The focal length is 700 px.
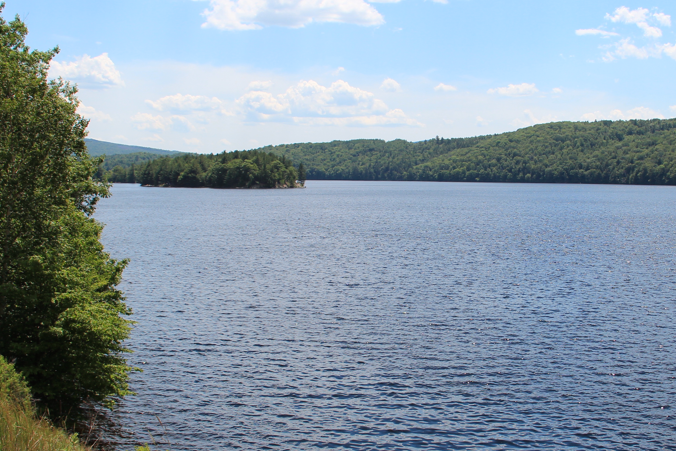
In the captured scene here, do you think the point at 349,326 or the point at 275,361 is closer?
the point at 275,361

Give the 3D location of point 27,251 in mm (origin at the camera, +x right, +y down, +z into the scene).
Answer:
(-10879, 967, 25878)

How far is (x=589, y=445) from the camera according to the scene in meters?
20.8

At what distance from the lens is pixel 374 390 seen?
87.8 ft

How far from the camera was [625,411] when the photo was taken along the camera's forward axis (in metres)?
23.7

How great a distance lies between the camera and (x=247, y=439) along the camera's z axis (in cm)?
2218

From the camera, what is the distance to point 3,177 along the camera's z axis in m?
26.1

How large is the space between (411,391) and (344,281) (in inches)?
1041

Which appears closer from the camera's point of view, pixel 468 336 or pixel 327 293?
pixel 468 336

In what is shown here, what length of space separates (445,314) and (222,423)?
19.4 metres

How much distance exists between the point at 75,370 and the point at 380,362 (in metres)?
12.4

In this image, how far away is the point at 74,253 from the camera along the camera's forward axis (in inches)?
1087

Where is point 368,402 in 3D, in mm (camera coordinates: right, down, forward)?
(1156, 6514, 25425)

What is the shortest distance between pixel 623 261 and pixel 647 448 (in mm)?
44808

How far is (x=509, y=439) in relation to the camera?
70.4 ft

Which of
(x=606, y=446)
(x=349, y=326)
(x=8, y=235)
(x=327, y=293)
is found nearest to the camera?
(x=606, y=446)

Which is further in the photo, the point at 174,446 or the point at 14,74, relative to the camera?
the point at 14,74

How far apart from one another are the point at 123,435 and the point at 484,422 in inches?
464

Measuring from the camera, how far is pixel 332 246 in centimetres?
7798

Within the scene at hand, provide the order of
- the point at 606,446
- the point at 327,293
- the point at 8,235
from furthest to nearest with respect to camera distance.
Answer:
1. the point at 327,293
2. the point at 8,235
3. the point at 606,446

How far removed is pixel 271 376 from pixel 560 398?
11623 mm

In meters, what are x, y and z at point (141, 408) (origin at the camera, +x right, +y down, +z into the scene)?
(-6.99, 6.62, 25.67)

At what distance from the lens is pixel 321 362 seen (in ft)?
101
